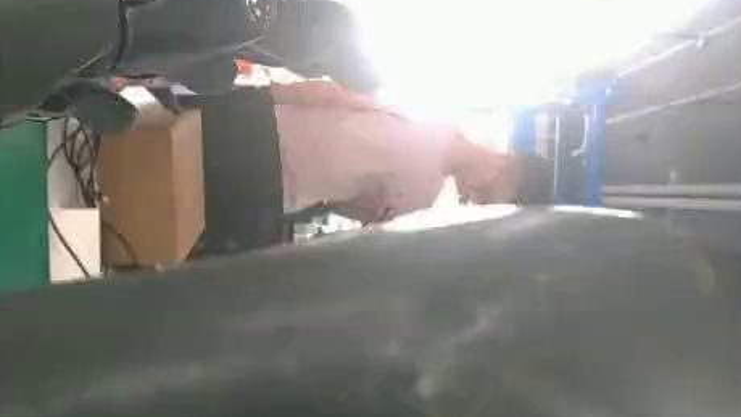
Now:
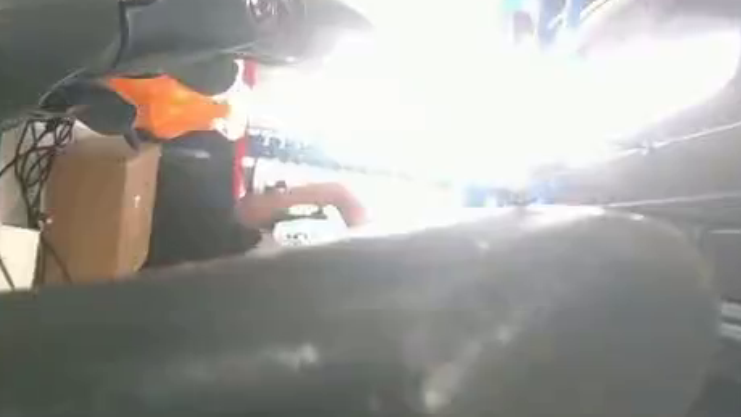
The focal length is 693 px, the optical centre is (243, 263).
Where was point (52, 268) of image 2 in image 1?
[114, 246]
